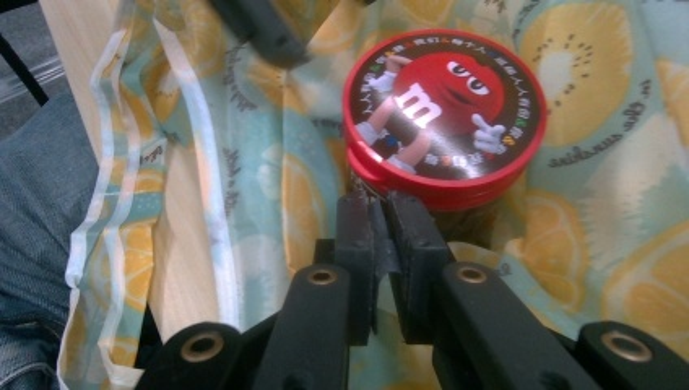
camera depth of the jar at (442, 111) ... 106mm
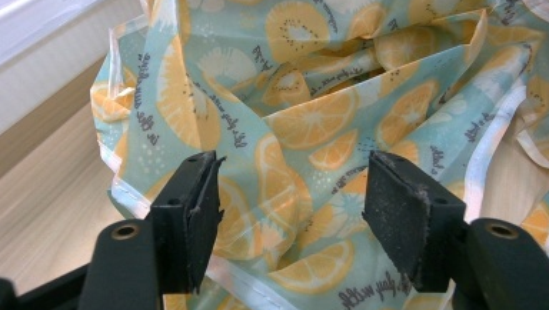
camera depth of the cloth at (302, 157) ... 194mm
